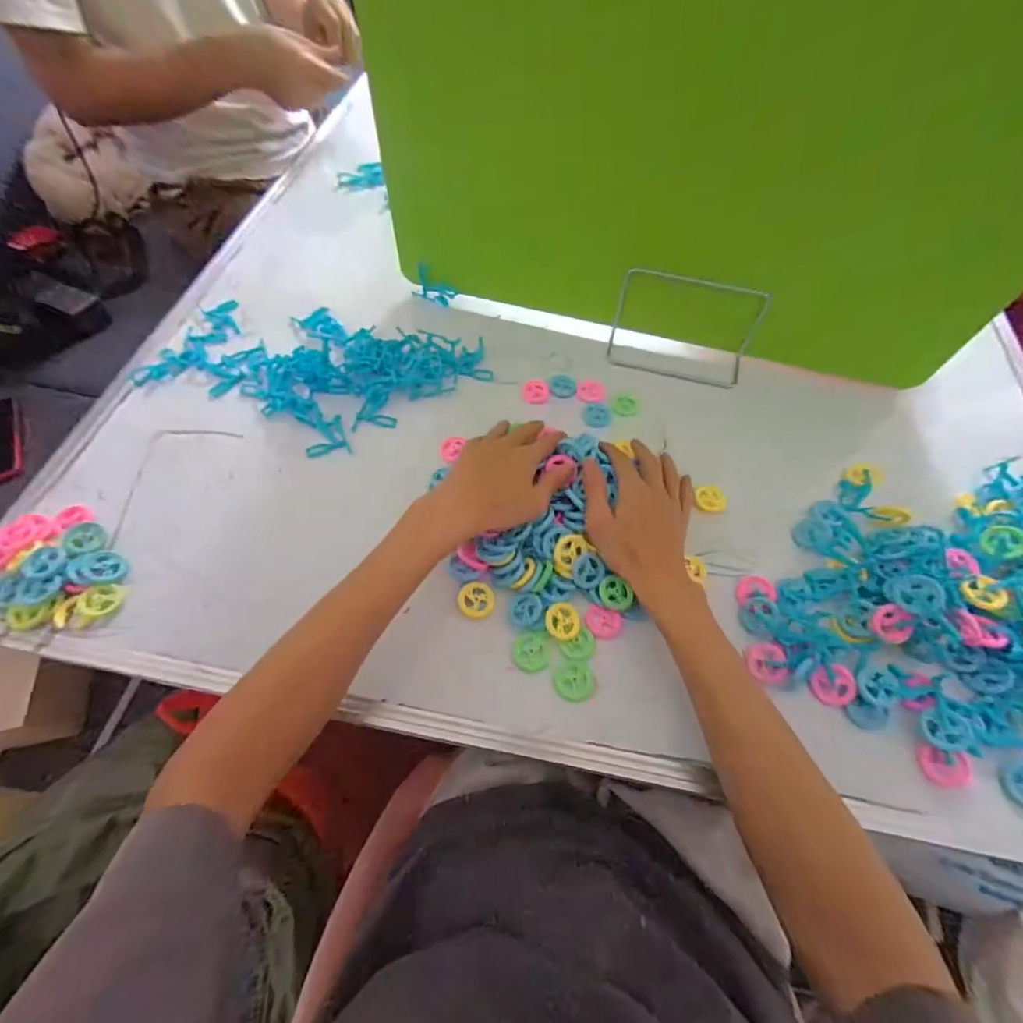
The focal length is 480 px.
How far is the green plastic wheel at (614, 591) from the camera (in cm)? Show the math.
Edges: (616, 575), (616, 611)
Actual size ~ 3.0 cm
Size in the image = 611 - 575 = 36 px
Distance from the camera = focal length * actual size / size in the image = 480 * 3.0 / 36 = 40.0 cm
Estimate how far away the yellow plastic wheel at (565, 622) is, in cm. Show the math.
Edges: (563, 602), (563, 642)
Actual size ~ 3.2 cm
Size in the image = 642 - 602 = 40 px
Distance from the camera = focal length * actual size / size in the image = 480 * 3.2 / 40 = 38.4 cm
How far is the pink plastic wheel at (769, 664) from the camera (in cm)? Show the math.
Edges: (745, 661), (787, 661)
Actual size ~ 3.3 cm
Size in the image = 787 - 745 = 42 px
Distance from the camera = focal length * actual size / size in the image = 480 * 3.3 / 42 = 37.7 cm
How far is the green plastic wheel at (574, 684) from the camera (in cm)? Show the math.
Edges: (552, 682), (595, 682)
Actual size ~ 3.3 cm
Size in the image = 595 - 552 = 43 px
Distance from the camera = focal length * actual size / size in the image = 480 * 3.3 / 43 = 36.8 cm
